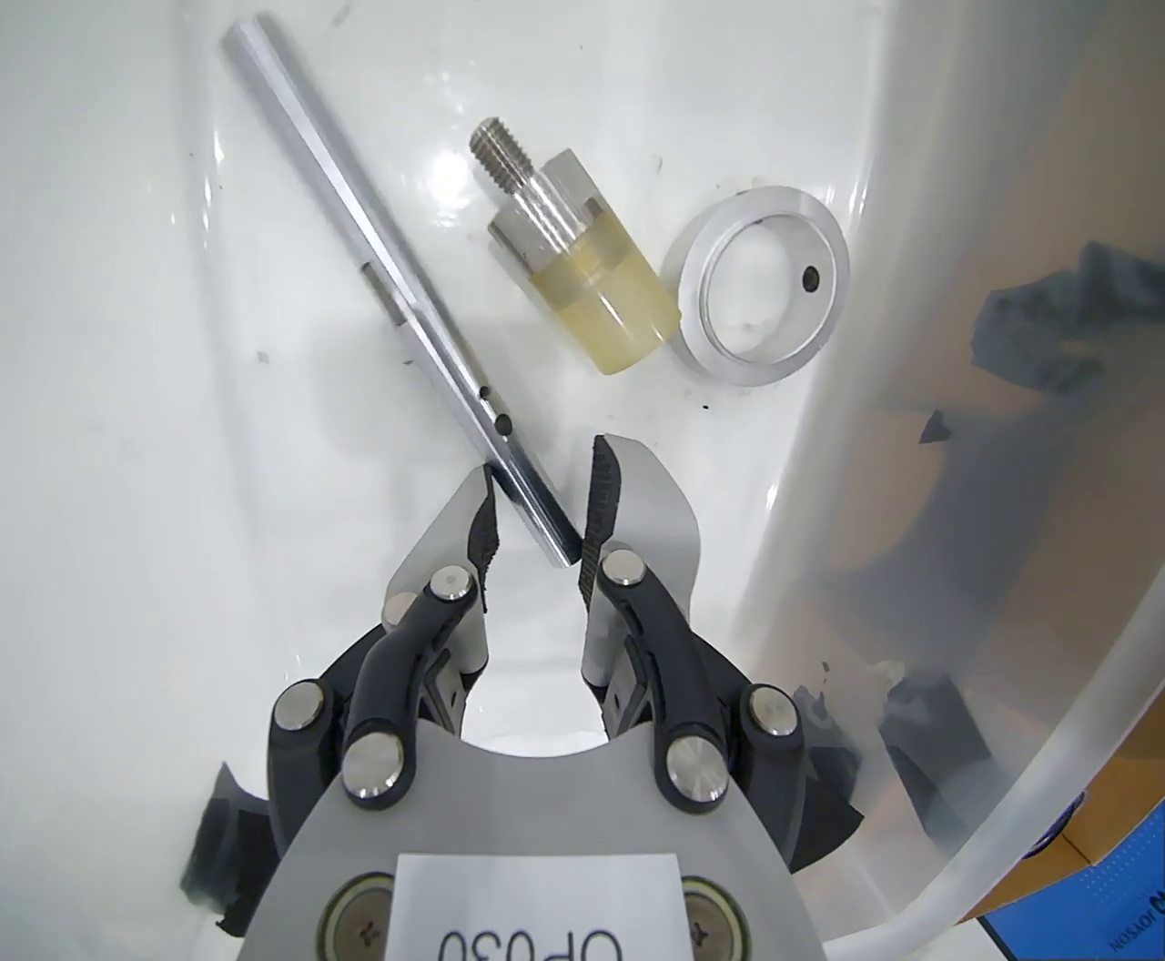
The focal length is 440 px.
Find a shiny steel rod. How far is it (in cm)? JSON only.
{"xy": [265, 61], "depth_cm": 9.4}
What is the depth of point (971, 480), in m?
0.104
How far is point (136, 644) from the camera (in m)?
0.148
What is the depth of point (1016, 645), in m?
0.092
